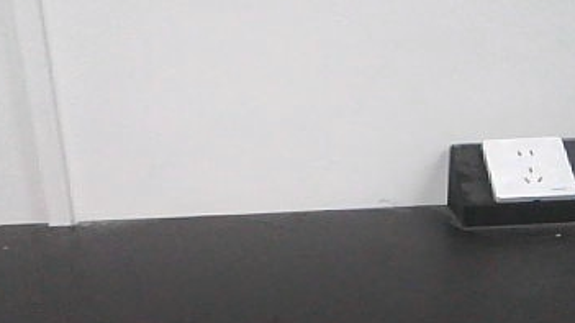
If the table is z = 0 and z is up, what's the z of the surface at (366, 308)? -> Roughly 0.0 centimeters
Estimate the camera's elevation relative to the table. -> Roughly 24.6 centimeters
